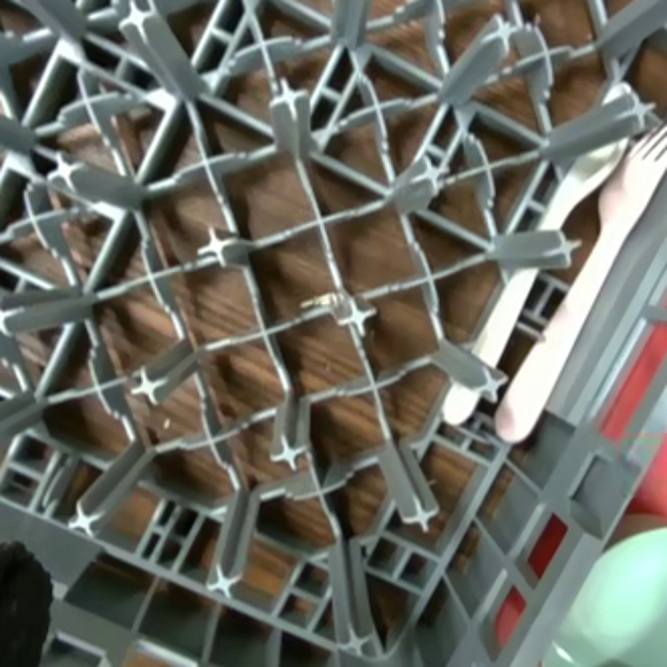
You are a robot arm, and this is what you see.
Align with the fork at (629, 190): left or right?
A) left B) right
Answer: B
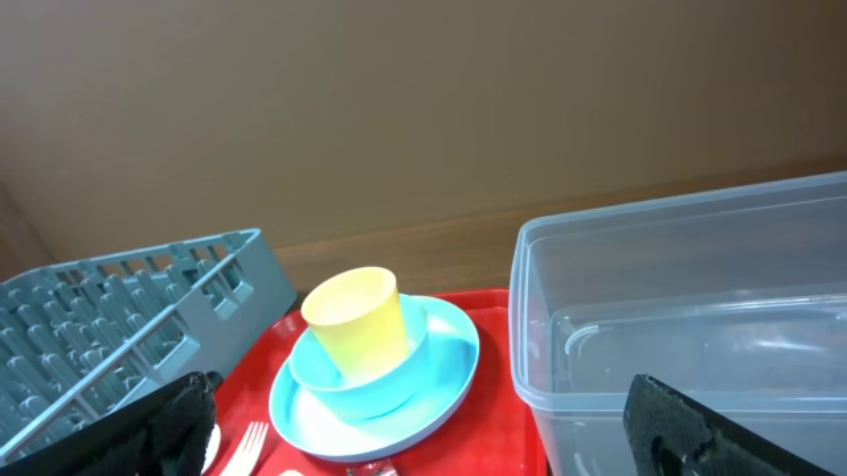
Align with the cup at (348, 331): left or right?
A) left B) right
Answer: A
